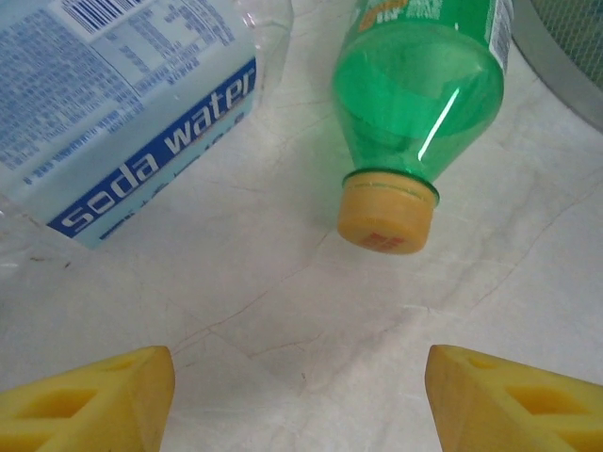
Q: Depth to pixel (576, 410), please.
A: 64 mm
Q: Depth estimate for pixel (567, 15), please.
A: 172 mm
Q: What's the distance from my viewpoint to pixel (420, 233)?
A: 114 mm
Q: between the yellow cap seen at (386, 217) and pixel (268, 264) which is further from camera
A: pixel (268, 264)
